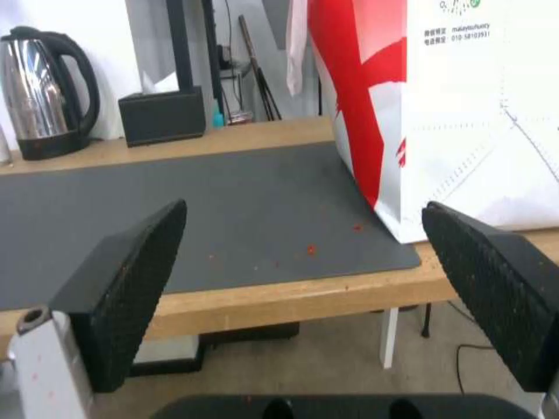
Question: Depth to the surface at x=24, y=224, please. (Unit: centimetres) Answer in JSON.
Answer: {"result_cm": 40.3}

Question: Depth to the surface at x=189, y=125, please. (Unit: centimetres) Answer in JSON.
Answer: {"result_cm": 75.8}

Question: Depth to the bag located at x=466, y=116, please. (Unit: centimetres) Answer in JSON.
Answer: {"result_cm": 26.5}

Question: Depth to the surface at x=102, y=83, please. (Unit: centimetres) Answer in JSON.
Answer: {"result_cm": 80.8}

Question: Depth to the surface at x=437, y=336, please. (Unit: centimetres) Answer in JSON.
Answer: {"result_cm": 127.1}

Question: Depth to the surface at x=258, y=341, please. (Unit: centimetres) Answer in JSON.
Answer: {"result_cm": 128.9}

